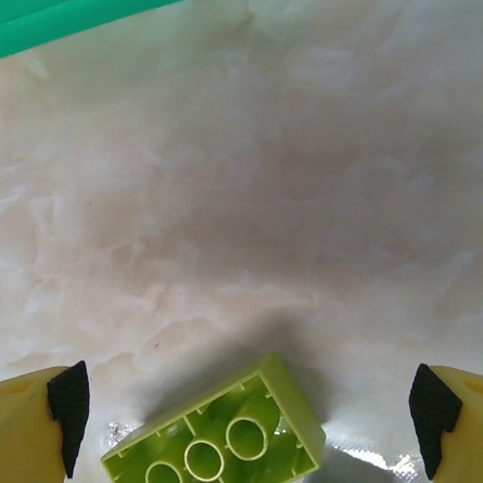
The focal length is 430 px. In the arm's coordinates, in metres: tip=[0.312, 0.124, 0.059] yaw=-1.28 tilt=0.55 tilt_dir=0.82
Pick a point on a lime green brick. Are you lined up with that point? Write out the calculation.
Lime green brick: pixel (224, 445)
Spot straight below the gripper: (292, 336)
Error right in the picture: about -0.017 m
Error up in the picture: about -0.029 m
Picture right, in the arm's axes = (cos(yaw), sin(yaw)) = (cos(-1.28), sin(-1.28)) = (0.287, -0.958)
Picture up, in the arm's axes = (-sin(yaw), cos(yaw)) = (0.958, 0.287)
Move = error right * picture right + error up * picture up = -0.017 * (0.287, -0.958) + (-0.029) * (0.958, 0.287) = (-0.033, 0.008) m
New position = tip + move = (0.312, 0.124) + (-0.033, 0.008) = (0.279, 0.132) m
Distance to move = sqrt((-0.033)^2 + 0.008^2) = 0.034 m
Lined up (within 0.02 m)? 0.034 >= 0.02, so no
